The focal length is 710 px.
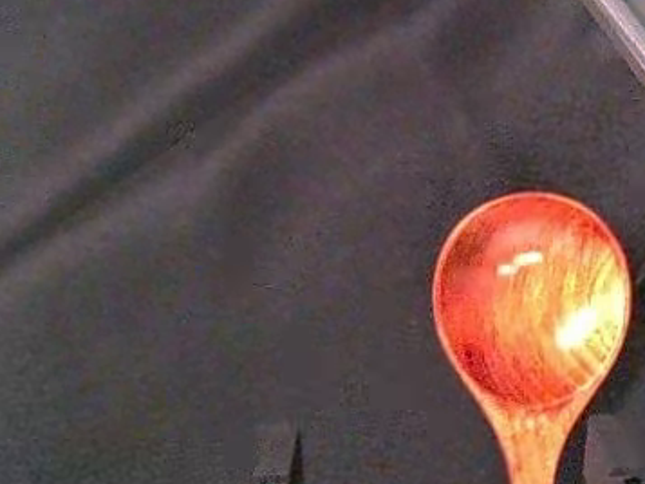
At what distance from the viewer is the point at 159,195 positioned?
281 mm

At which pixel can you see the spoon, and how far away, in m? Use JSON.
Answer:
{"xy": [537, 315], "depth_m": 0.234}

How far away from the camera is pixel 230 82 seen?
28.3cm

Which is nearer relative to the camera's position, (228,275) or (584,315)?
(584,315)

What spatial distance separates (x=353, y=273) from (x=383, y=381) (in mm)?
40

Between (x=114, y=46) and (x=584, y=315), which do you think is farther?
(x=114, y=46)

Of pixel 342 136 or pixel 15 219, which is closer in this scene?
pixel 342 136

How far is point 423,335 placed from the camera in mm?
254

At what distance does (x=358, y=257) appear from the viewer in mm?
262

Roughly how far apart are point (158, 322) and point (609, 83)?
0.188m

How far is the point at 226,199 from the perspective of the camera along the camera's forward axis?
275 millimetres

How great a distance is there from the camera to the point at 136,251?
280mm

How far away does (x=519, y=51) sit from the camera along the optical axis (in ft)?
0.837

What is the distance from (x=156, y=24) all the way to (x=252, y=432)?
0.167 metres

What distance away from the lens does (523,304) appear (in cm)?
23.6

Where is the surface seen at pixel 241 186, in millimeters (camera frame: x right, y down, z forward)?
(-30, -21, 274)

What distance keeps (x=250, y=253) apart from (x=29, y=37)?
0.458 feet

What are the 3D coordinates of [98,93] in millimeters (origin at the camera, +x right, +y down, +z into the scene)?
(-90, -61, 295)
